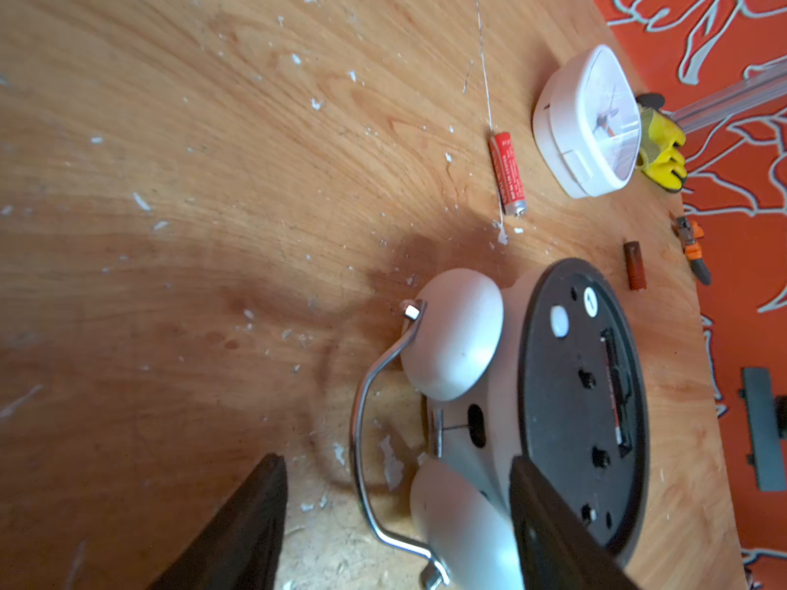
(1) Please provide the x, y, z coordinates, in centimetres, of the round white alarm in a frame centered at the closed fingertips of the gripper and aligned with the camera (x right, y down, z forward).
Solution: (12.5, -15.9, 13.6)
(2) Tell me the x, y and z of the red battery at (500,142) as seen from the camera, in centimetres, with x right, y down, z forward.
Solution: (5.9, -8.4, 20.9)
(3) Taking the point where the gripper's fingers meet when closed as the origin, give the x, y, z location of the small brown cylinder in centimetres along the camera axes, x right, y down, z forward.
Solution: (23.6, -8.6, 25.1)
